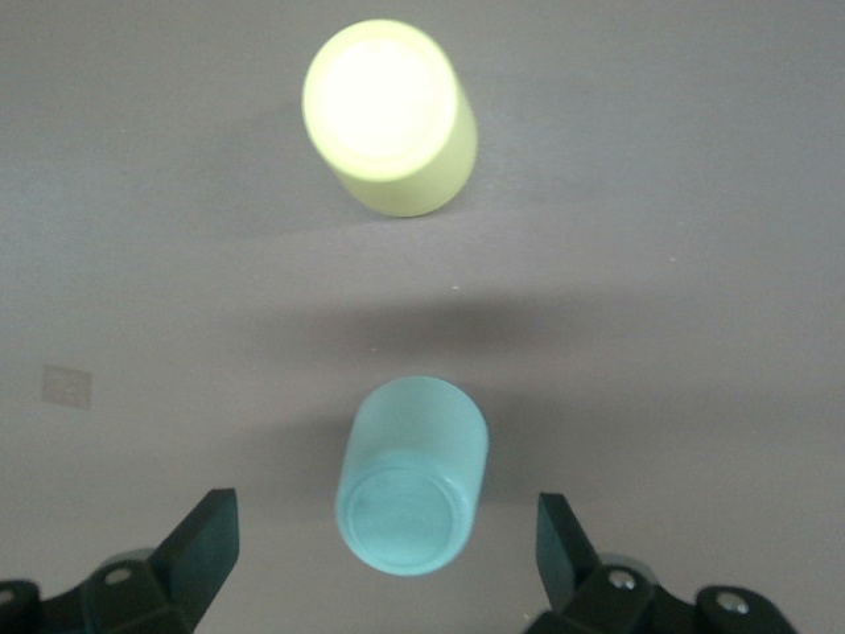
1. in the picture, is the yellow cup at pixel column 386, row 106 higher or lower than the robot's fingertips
In the picture, the yellow cup at pixel column 386, row 106 appears higher than the robot's fingertips.
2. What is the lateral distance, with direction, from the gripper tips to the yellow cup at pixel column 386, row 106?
Approximately 0.3 centimetres left.
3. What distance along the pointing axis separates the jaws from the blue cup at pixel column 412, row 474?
3.4 centimetres in the pointing direction.
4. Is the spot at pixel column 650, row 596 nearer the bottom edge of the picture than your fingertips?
Yes.
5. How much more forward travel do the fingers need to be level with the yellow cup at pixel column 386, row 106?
It's 3.3 centimetres.
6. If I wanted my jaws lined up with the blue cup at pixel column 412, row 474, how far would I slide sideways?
Something like 0.6 centimetres right.
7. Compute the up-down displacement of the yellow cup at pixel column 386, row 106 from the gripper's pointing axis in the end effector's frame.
Go 13.2 centimetres up.
